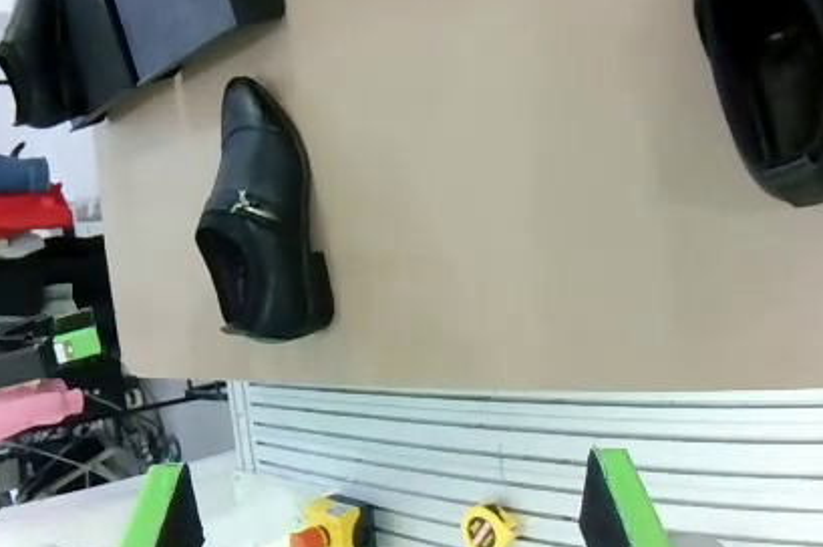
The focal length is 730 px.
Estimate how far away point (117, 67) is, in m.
0.840
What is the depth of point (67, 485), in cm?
330.4
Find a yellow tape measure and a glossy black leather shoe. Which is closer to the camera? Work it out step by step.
Yellow tape measure: at (487, 525), depth: about 73.2 cm
Glossy black leather shoe: at (268, 274), depth: about 64.7 cm
Compare the depths: 64.7 < 73.2
Closer to the camera: glossy black leather shoe
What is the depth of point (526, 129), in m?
0.520
